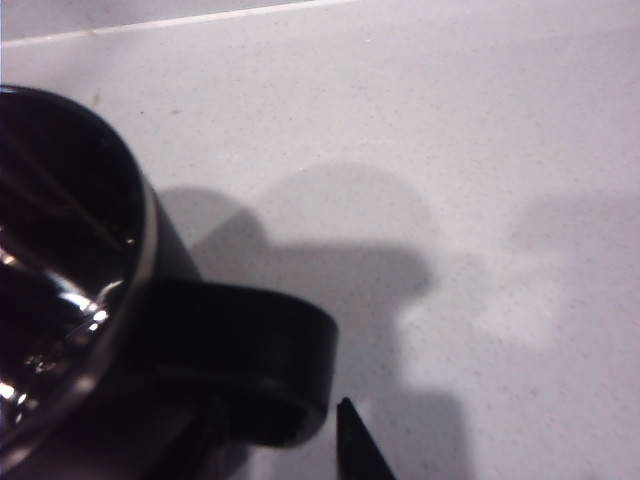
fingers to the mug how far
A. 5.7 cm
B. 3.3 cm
B
